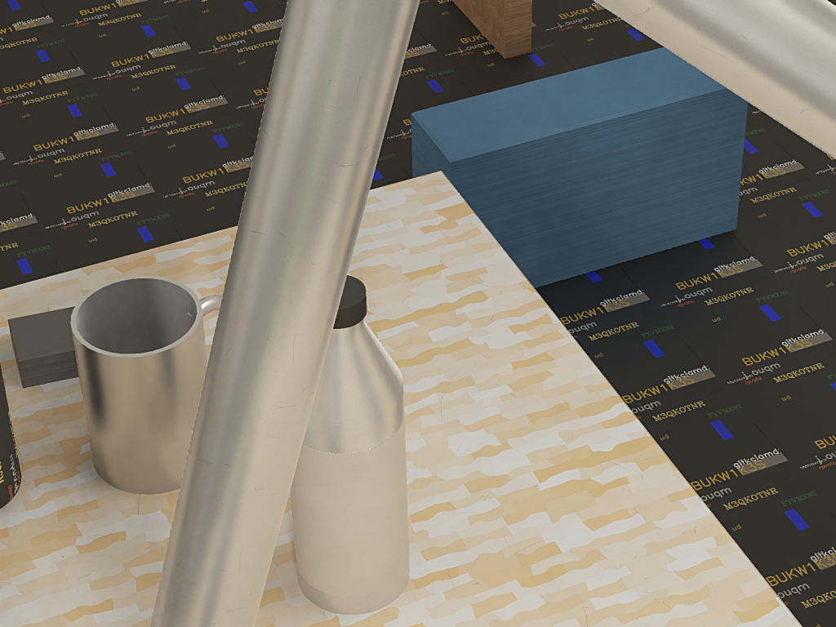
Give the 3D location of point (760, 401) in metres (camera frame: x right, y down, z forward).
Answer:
(0.420, 0.108, 2.576)

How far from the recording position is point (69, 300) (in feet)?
4.742

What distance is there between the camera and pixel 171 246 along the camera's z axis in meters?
1.491

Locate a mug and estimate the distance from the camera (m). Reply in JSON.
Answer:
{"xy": [144, 386], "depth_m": 1.238}

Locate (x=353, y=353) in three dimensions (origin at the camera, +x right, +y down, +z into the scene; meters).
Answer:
(-0.034, 0.021, 1.112)

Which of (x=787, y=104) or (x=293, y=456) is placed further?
(x=293, y=456)

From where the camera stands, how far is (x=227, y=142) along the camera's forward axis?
304.1 cm

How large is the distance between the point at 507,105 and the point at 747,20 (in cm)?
197.8

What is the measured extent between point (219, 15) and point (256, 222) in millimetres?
2629

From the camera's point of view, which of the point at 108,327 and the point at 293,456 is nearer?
the point at 293,456

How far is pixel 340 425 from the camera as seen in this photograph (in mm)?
1120

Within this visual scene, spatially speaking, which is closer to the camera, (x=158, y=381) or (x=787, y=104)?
(x=787, y=104)

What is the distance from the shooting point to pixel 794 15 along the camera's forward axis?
695mm

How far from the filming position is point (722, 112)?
2.710 meters

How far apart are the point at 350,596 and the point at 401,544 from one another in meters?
0.042

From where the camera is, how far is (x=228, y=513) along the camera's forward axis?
81.6cm

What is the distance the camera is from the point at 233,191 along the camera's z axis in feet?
9.662

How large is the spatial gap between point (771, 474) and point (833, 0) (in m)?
1.112
